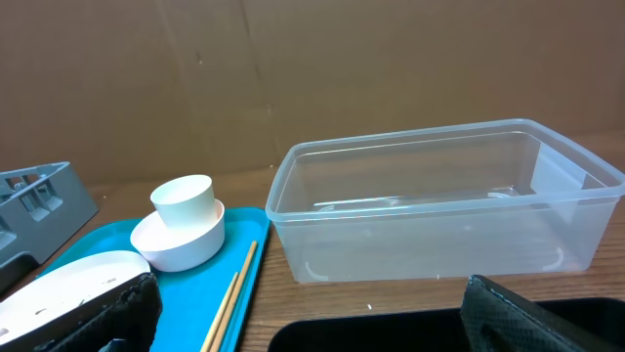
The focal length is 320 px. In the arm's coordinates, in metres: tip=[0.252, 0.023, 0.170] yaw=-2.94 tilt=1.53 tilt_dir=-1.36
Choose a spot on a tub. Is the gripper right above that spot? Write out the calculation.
Tub: pixel (439, 206)
Where the gripper would land: below the image
Offset right in the image ≈ 0.096 m
Offset up in the image ≈ 0.159 m
Image right, in the arm's axes = (cos(yaw), sin(yaw)) = (cos(-2.94), sin(-2.94)) = (-0.980, -0.200)
Image up, in the arm's axes = (-sin(yaw), cos(yaw)) = (0.200, -0.980)
Move = offset right · image right + offset up · image up = 0.096 · (-0.980, -0.200) + 0.159 · (0.200, -0.980) = (-0.062, -0.175) m
Target = tip + move = (0.252, 0.023) + (-0.062, -0.175) = (0.190, -0.152) m
Distance to move = √((-0.062)² + (-0.175)²) = 0.186 m
Lined up (within 0.02 m)? 0.186 ≥ 0.02, so no
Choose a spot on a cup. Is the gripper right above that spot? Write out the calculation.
Cup: pixel (187, 199)
Where the gripper would land: below the image
Offset right in the image ≈ -0.163 m
Offset up in the image ≈ 0.249 m
Image right, in the arm's axes = (cos(yaw), sin(yaw)) = (cos(-2.94), sin(-2.94)) = (-0.980, -0.200)
Image up, in the arm's axes = (-sin(yaw), cos(yaw)) = (0.200, -0.980)
Move = offset right · image right + offset up · image up = -0.163 · (-0.980, -0.200) + 0.249 · (0.200, -0.980) = (0.210, -0.211) m
Target = tip + move = (0.252, 0.023) + (0.210, -0.211) = (0.462, -0.188) m
Distance to move = √(0.210² + (-0.211)²) = 0.298 m
Lined up (within 0.02 m)? 0.298 ≥ 0.02, so no
